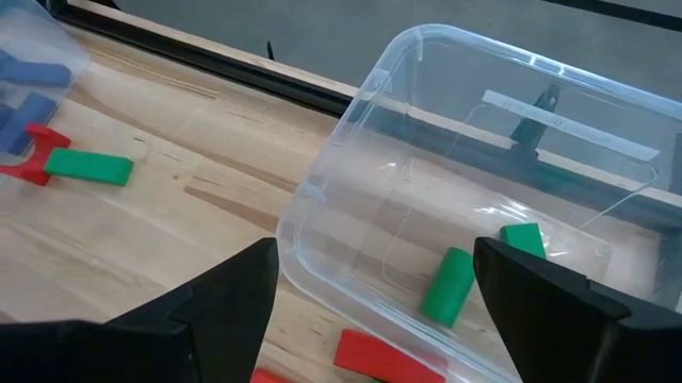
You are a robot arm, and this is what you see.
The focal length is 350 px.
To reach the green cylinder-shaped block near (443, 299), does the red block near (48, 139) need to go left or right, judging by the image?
right
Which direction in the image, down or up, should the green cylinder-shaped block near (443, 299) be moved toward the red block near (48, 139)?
up
